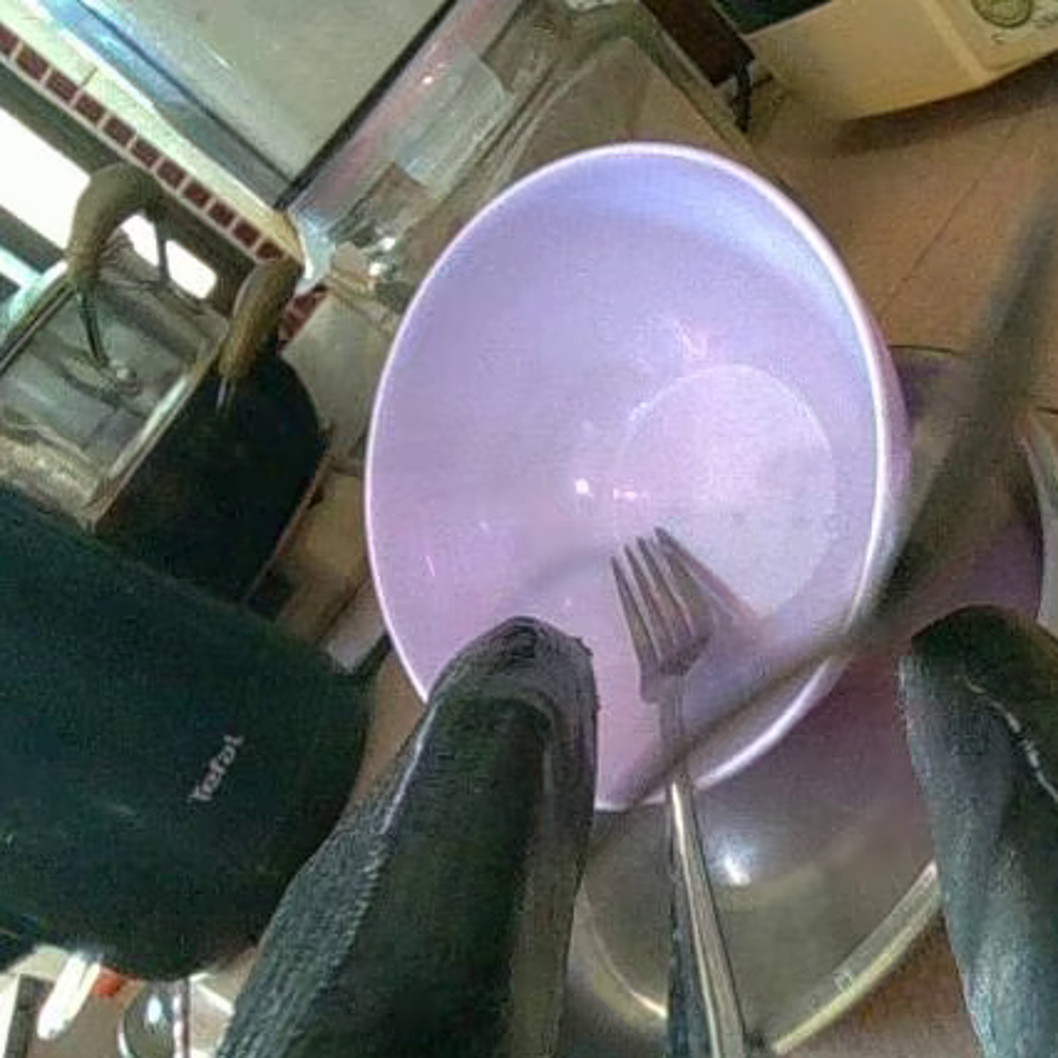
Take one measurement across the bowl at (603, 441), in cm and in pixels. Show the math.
Physical size ~ 12.5 cm
Opposite edges: (448, 250), (779, 657)
Apparent size = sqrt((779 - 448)**2 + (657 - 250)**2) = 525 px
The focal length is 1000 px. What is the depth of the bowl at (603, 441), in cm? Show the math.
Depth = focal length * physical size / apparent size = 1000 * 12.5 / 525 = 23.8 cm
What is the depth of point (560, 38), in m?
0.296
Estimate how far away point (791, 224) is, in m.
0.176
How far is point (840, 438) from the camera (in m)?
0.213
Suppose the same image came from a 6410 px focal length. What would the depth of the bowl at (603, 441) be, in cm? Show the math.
Depth = focal length * physical size / apparent size = 6410 * 12.5 / 525 = 152.6 cm
